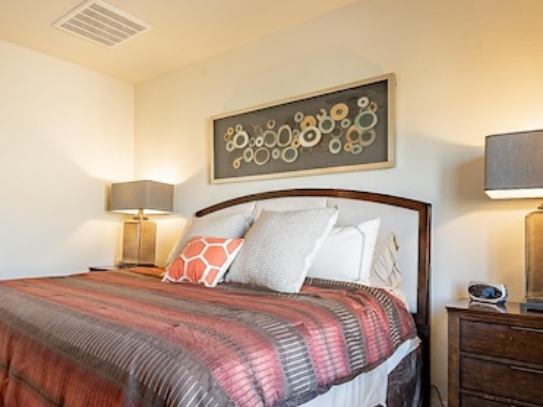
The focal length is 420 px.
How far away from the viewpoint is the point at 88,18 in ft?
10.0

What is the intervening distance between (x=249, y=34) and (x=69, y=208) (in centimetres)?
222

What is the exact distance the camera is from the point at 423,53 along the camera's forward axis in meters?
2.89

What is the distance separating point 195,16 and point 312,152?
4.36ft

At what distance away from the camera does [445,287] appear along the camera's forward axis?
2.71 metres

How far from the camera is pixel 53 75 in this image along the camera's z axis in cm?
369

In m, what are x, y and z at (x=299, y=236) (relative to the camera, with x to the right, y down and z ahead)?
(0.13, 0.18, 2.30)

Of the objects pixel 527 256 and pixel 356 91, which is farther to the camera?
pixel 356 91

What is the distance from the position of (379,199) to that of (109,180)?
8.74ft

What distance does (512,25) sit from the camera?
2657 mm

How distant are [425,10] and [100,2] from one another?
2122mm

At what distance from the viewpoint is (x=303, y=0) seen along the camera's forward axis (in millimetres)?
3072

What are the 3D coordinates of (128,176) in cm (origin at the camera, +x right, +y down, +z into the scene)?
(-155, -29, 438)

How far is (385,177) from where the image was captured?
116 inches

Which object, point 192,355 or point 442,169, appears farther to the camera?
point 442,169

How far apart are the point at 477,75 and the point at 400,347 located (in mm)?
1617

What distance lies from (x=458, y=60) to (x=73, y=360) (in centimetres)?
265

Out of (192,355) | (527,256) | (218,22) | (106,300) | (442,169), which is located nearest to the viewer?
(192,355)

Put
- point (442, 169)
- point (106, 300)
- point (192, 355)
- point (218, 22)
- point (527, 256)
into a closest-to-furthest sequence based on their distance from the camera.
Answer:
point (192, 355), point (106, 300), point (527, 256), point (442, 169), point (218, 22)

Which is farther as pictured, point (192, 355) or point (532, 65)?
point (532, 65)

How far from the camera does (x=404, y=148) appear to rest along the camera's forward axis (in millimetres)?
2897

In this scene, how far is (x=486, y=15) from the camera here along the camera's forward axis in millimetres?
2728

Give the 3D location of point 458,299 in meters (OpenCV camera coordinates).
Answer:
(1.01, 0.54, 2.53)
